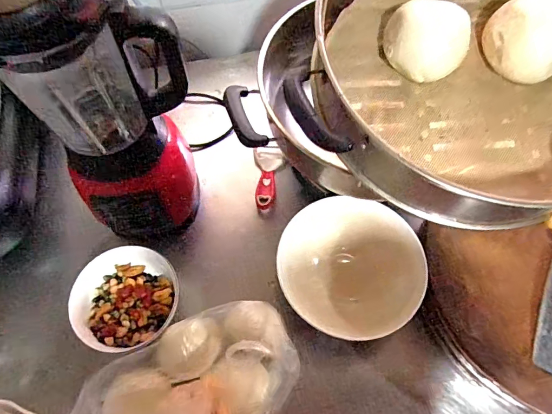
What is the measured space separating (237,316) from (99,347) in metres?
0.200

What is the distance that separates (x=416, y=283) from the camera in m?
0.588

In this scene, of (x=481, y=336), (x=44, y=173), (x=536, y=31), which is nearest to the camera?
(x=536, y=31)

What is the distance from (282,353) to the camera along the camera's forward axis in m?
0.498

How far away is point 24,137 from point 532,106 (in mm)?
762

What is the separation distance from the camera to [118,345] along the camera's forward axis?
1.851ft

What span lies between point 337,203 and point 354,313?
0.174 m

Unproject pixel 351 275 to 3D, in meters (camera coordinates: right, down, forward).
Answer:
(0.120, 0.108, 0.626)

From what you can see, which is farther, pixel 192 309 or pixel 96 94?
pixel 192 309

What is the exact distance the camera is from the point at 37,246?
0.711 meters

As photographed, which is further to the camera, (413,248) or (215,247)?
(215,247)

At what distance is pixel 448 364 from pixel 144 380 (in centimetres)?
44.2

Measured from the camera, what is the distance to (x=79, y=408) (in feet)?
1.576

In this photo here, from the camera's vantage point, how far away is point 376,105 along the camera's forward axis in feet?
1.439

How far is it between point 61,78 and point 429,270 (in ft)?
1.745

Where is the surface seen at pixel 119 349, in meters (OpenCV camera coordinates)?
(-0.220, 0.200, 0.552)

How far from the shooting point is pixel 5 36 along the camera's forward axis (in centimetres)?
33.7

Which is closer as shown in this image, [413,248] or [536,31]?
[536,31]

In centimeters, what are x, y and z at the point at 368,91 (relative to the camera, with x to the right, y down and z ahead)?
(10.3, -12.9, 44.0)

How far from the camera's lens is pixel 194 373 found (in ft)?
1.746

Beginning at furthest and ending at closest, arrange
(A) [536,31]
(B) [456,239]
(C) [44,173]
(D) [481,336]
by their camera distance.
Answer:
1. (C) [44,173]
2. (B) [456,239]
3. (D) [481,336]
4. (A) [536,31]

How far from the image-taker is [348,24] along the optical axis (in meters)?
0.495

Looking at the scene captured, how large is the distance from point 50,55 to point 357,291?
50.3cm
